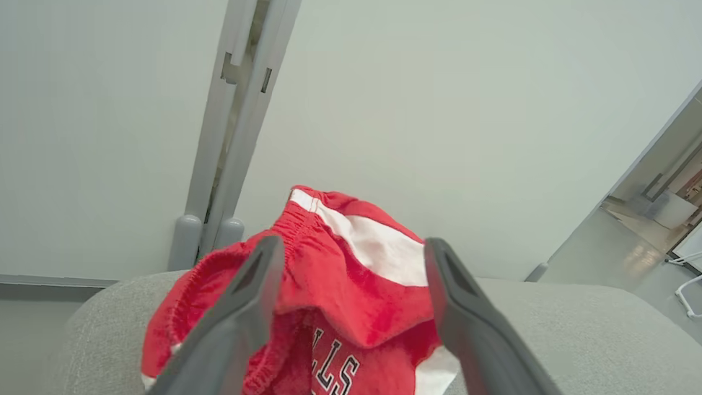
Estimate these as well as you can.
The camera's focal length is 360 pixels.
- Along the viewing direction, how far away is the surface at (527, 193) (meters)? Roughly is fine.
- 0.79 m
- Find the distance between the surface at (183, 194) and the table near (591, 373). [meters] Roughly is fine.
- 0.58 m
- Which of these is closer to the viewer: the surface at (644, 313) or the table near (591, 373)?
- the table near (591, 373)
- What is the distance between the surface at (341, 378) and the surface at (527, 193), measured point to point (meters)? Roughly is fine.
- 0.74 m
